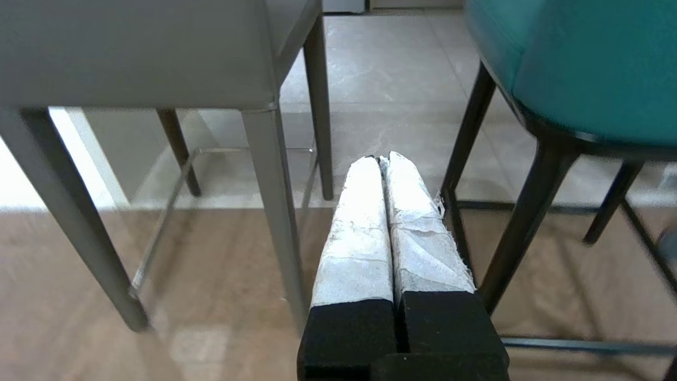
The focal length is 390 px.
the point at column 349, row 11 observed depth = 224.6 centimetres
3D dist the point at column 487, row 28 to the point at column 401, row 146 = 76.6 centimetres
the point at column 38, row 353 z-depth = 77.2 centimetres
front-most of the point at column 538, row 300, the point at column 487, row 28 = the point at column 487, row 28
